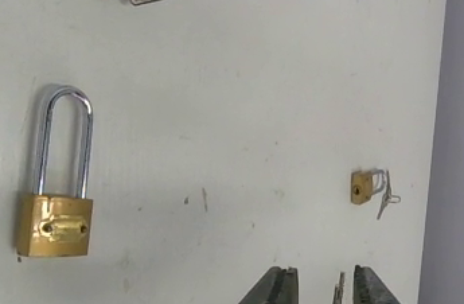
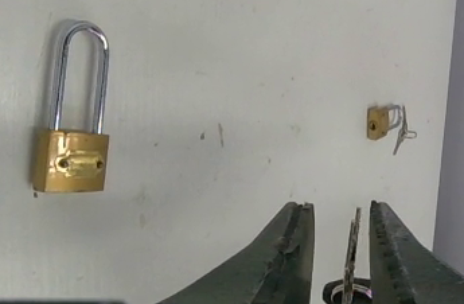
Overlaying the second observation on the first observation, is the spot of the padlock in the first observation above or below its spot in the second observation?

below

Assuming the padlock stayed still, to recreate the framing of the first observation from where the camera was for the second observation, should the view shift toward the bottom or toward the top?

toward the top

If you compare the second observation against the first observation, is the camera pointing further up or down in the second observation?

down

